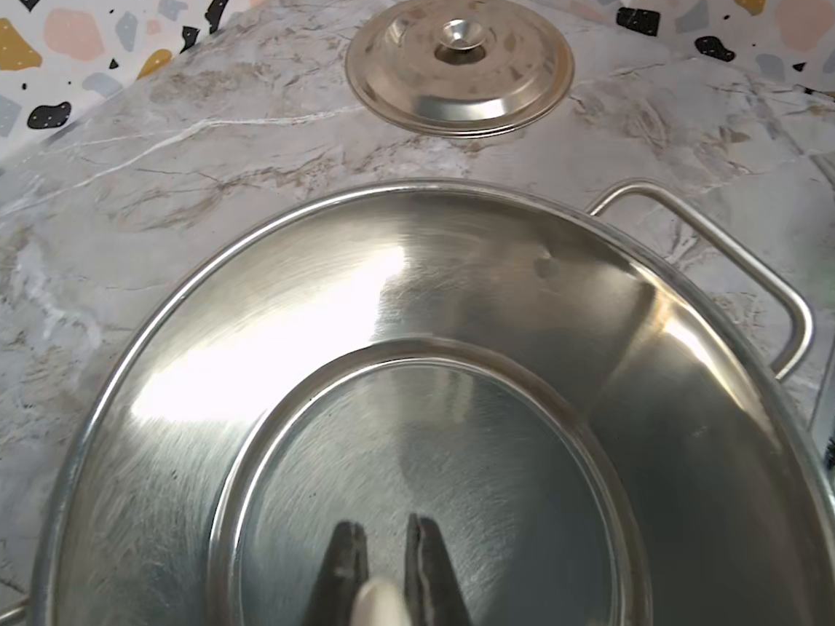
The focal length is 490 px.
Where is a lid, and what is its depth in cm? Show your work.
Pixel: (458, 64)
Edges: (346, 65), (573, 65)
Apparent size = 573 - 346 = 227 px
Real size ≈ 25.9 cm
Distance = focal length · real size / apparent size = 490 · 25.9 / 227 = 55.9 cm
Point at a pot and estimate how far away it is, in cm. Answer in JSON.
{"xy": [438, 349], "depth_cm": 35.3}
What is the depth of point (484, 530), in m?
0.303
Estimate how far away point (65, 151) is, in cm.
51.1
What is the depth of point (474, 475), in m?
0.320
